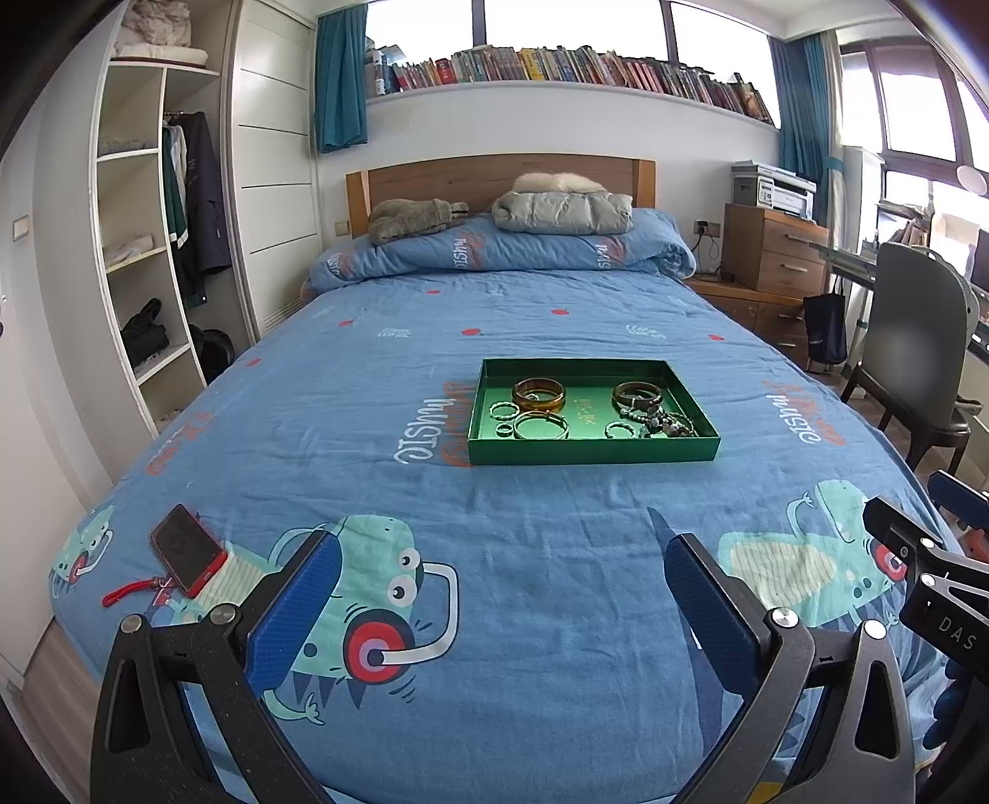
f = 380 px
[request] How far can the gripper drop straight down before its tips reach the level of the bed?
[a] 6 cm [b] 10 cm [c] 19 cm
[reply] c
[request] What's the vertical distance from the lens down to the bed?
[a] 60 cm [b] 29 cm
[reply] b
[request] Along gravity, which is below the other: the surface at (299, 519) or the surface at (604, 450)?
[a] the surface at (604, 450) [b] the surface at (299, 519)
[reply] b
